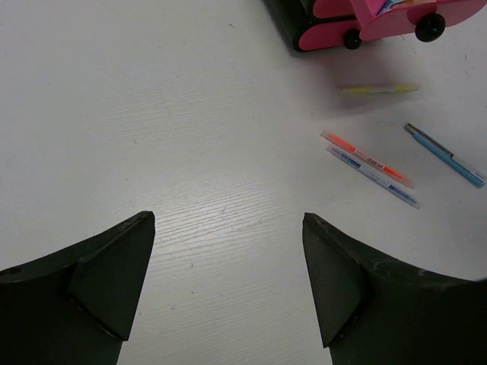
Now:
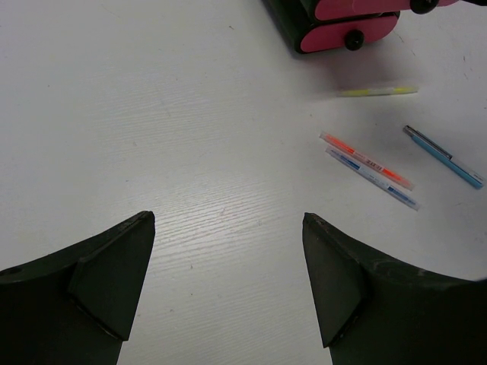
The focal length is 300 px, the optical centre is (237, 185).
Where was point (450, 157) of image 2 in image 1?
[452, 155]
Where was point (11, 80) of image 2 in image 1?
[12, 79]
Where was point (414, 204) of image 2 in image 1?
[415, 203]
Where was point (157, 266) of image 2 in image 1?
[158, 264]
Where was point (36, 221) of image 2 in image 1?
[36, 219]
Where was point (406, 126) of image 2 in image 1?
[407, 124]
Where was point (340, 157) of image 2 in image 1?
[341, 155]
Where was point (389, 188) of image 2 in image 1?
[391, 186]
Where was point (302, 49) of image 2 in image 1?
[300, 47]
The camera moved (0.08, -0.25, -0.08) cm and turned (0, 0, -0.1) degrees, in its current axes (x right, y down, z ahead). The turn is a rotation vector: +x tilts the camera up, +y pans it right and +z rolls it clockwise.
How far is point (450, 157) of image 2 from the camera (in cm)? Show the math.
Match in image 1: (452, 155)
Lens distortion: small
With the camera's turn undone = (452, 155) rotated by (0, 0, 0.1) degrees = (452, 155)
Disparity in x = 452 - 450 = 2 px, too small to triangulate
Estimated depth: about 45.3 cm
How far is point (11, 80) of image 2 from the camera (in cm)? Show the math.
Match in image 1: (12, 79)
Lens distortion: small
With the camera's turn undone = (12, 79) rotated by (0, 0, 0.1) degrees = (12, 79)
Disparity in x = 12 - 11 = 1 px, too small to triangulate
Estimated depth: about 39.5 cm
